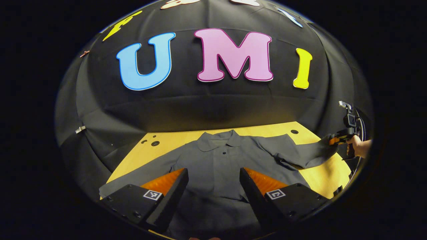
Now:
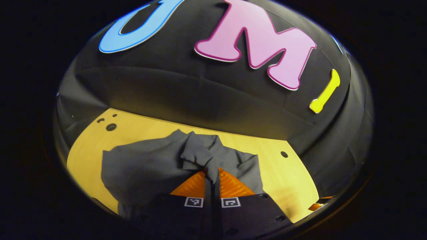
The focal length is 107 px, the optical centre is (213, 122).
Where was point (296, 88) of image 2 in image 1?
[271, 78]
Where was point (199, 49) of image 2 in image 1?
[200, 78]
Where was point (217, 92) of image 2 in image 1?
[221, 100]
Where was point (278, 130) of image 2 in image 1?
[279, 113]
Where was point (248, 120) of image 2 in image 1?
[251, 113]
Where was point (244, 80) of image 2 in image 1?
[234, 87]
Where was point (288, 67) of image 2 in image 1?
[257, 67]
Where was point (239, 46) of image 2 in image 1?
[220, 68]
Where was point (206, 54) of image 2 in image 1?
[206, 80]
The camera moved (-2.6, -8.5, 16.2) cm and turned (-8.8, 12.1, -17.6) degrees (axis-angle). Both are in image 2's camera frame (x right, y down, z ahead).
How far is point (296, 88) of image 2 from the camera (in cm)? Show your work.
Same point in image 1: (271, 78)
Lens distortion: too large to triangulate
Depth ≈ 27.5 cm
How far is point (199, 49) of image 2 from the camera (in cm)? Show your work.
Same point in image 1: (200, 78)
Lens distortion: too large to triangulate
Depth ≈ 20.1 cm
